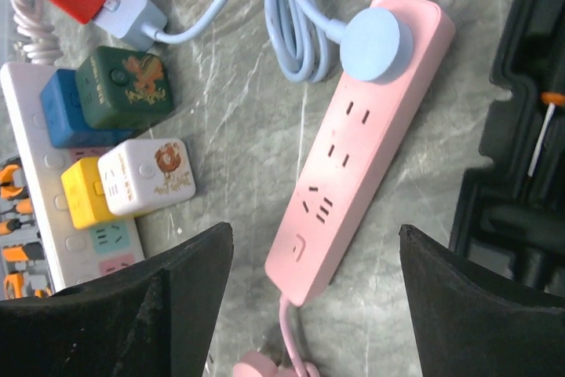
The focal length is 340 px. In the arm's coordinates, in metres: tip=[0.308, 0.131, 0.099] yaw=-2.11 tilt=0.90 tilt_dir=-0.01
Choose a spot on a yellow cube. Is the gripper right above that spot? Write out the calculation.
Yellow cube: at (82, 186)
Where the gripper would land: (392, 201)
Offset right in the image ≈ -0.261 m
Offset up in the image ≈ 0.000 m
Image right, in the arm's axes = (cos(yaw), sin(yaw)) = (cos(-2.11), sin(-2.11)) = (-0.513, -0.858)
Image up, in the arm's axes = (-sin(yaw), cos(yaw)) = (0.858, -0.513)
Move = offset right × image right + offset up × image up = -0.261 × (-0.513, -0.858) + 0.000 × (0.858, -0.513) = (0.134, 0.224) m
Goal = tip + move = (0.308, 0.131) + (0.134, 0.224) = (0.442, 0.355) m
Distance to move = √(0.134² + 0.224²) = 0.261 m
Lined up (within 0.02 m)? 0.261 ≥ 0.02, so no
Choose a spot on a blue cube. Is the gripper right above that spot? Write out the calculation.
Blue cube: at (73, 133)
Where the gripper would land: (392, 201)
Offset right in the image ≈ -0.278 m
Offset up in the image ≈ 0.047 m
Image right, in the arm's axes = (cos(yaw), sin(yaw)) = (cos(-2.11), sin(-2.11)) = (-0.513, -0.858)
Image up, in the arm's axes = (-sin(yaw), cos(yaw)) = (0.858, -0.513)
Move = offset right × image right + offset up × image up = -0.278 × (-0.513, -0.858) + 0.047 × (0.858, -0.513) = (0.183, 0.214) m
Goal = tip + move = (0.308, 0.131) + (0.183, 0.214) = (0.491, 0.345) m
Distance to move = √(0.183² + 0.214²) = 0.282 m
Lined up (within 0.02 m)? 0.282 ≥ 0.02, so no
